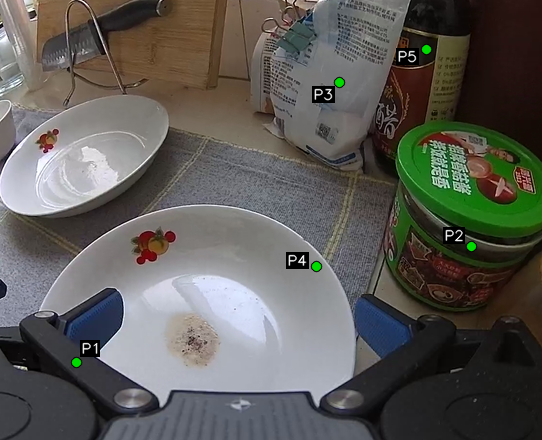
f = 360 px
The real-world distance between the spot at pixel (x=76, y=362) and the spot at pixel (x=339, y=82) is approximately 242 mm.
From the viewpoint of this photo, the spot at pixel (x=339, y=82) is 246 mm away.
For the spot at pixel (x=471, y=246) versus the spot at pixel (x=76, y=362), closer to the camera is the spot at pixel (x=76, y=362).
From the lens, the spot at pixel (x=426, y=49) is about 198 mm away.
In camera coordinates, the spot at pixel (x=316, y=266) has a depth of 180 mm.
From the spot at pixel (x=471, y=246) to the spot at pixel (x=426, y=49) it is 129 mm.
